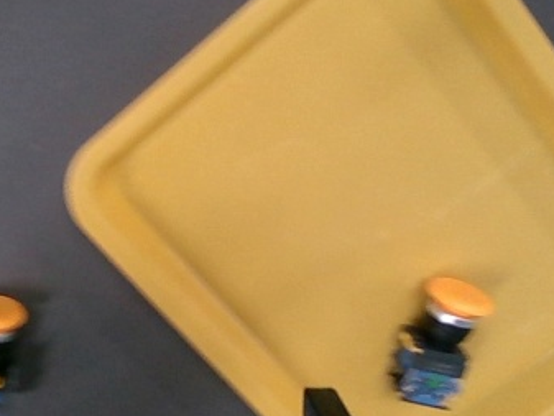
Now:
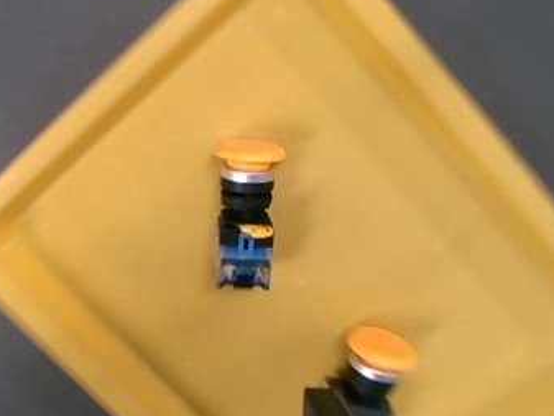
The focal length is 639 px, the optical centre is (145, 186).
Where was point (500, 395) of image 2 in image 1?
out of view
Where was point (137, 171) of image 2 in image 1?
[237, 125]
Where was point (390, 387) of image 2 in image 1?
[467, 332]
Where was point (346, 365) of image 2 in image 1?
[422, 313]
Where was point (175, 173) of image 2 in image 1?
[273, 127]
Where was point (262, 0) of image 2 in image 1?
out of view
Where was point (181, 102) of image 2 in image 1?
[284, 59]
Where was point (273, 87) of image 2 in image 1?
[373, 47]
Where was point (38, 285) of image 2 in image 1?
[138, 232]
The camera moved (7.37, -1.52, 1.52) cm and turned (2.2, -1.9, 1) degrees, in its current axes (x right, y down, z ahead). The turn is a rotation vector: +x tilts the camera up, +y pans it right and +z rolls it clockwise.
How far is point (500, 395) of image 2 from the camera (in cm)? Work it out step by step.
In image 1: out of view, so can't triangulate
Estimated depth: about 39.5 cm
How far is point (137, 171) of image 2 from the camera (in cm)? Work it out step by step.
In image 1: (237, 125)
Lens distortion: small
Corrected for the turn = (237, 125) rotated by (-2.2, 1.9, -1) degrees = (258, 148)
Disparity in x = 258 - 137 = 121 px
Pixels from centre = 258 - 145 = 113 px
Depth = (focal length * move right - pixels from centre * move ahead) / disparity = (639 * 7.37 - 113 * 1.52) / 121 = (4709.43 - 171.76) / 121 = 4537.67 / 121 = 37.5 cm
